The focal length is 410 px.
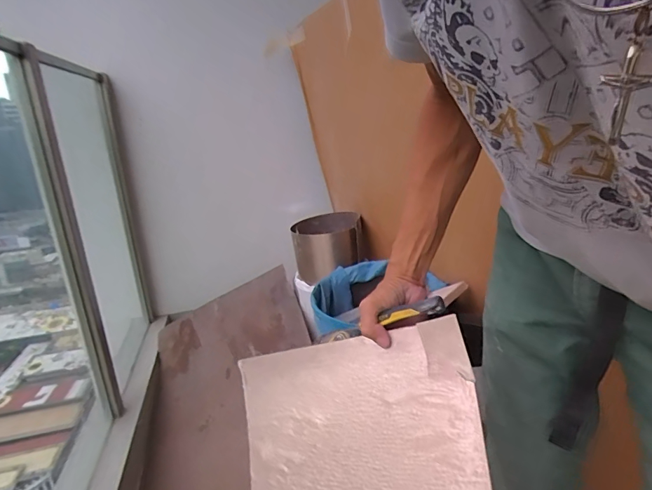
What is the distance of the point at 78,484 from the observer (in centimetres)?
103.6

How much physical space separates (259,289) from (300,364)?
1114mm

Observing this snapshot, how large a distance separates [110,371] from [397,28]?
1.288 metres

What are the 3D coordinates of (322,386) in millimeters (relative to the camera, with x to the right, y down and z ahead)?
(-5, 176, 504)

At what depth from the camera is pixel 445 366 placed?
439 mm

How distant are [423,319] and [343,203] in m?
1.243

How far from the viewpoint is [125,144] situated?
1869 mm

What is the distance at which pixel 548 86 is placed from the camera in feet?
0.743

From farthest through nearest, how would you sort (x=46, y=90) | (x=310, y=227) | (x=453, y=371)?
(x=310, y=227), (x=46, y=90), (x=453, y=371)

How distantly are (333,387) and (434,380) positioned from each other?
126 millimetres

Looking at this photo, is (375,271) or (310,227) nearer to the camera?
(375,271)

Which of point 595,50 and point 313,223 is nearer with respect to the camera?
point 595,50

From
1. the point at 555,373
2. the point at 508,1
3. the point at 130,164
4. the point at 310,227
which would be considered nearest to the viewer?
the point at 508,1

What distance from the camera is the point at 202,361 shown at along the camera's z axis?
1.517m

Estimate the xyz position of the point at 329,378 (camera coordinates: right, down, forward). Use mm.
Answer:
(5, 165, 503)

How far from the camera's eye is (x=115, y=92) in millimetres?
1872

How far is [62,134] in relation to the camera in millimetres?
1218

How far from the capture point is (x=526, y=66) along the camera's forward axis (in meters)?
0.226

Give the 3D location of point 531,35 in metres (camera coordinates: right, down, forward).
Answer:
(0.109, -0.111, 0.215)

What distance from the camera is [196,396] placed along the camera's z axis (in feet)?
4.524

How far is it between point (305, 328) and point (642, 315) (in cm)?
118.9

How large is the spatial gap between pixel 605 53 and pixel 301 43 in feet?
5.236
